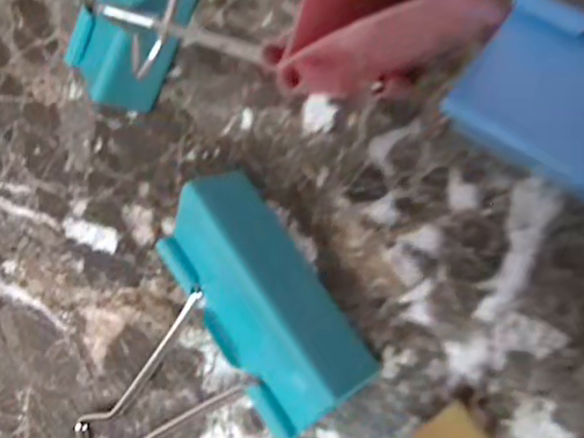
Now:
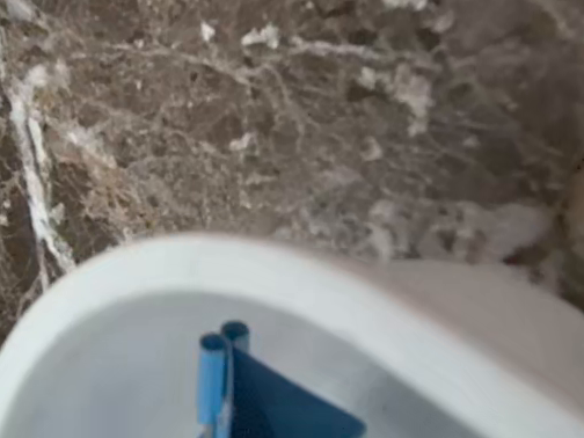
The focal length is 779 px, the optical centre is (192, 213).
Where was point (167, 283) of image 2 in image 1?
out of view
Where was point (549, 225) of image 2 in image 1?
out of view
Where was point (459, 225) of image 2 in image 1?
out of view
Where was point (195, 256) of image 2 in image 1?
out of view
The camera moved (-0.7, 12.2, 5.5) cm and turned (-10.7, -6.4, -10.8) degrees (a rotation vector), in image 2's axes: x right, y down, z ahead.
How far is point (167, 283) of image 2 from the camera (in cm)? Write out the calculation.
Match in image 1: out of view, so can't triangulate
Depth: about 8.2 cm
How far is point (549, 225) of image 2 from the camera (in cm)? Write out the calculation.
Match in image 1: out of view, so can't triangulate
Depth: about 12.0 cm
